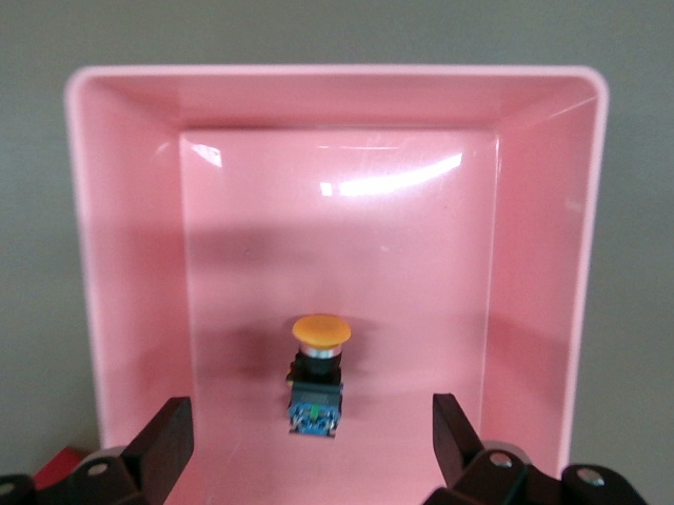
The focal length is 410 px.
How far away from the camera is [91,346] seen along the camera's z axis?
1.012 ft

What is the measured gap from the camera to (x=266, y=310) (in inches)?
11.76

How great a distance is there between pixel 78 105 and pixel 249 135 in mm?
110

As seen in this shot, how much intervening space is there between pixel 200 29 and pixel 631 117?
0.29 metres

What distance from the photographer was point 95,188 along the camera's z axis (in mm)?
197

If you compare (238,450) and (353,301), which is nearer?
(353,301)

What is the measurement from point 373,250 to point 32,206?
0.814 feet

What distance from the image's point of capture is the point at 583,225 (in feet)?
0.62

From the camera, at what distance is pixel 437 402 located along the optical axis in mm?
143

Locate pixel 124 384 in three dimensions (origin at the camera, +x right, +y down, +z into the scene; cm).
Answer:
(-11.9, 7.2, 22.4)

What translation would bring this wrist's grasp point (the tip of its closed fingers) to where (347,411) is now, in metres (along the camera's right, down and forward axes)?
(0.017, 0.061, 0.147)

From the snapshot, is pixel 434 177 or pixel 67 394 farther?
pixel 67 394

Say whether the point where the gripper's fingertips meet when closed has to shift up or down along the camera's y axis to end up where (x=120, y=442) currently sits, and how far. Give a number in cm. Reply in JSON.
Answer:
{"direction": "down", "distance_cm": 4.4}

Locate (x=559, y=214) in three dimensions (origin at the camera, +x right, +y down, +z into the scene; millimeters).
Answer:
(112, -20, 206)

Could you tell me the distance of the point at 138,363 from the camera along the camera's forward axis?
0.24 metres

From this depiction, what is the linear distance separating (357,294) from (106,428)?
17.0 cm

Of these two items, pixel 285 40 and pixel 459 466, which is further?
pixel 285 40

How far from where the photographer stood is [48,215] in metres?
0.29

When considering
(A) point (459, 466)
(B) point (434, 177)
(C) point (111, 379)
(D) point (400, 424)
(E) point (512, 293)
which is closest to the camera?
(A) point (459, 466)

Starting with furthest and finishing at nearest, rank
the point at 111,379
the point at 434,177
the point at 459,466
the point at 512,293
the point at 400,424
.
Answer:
1. the point at 400,424
2. the point at 434,177
3. the point at 512,293
4. the point at 111,379
5. the point at 459,466

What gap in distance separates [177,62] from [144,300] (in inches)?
6.32

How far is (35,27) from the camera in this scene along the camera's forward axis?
27.1cm

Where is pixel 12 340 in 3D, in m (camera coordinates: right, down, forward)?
(-0.251, 0.066, 0.309)

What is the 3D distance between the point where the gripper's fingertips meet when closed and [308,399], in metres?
0.11

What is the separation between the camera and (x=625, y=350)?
0.30 m

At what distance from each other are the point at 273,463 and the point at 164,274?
17.4 cm

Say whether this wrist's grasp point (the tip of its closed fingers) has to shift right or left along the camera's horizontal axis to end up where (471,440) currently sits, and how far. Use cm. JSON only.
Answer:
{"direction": "right", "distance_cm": 4.9}
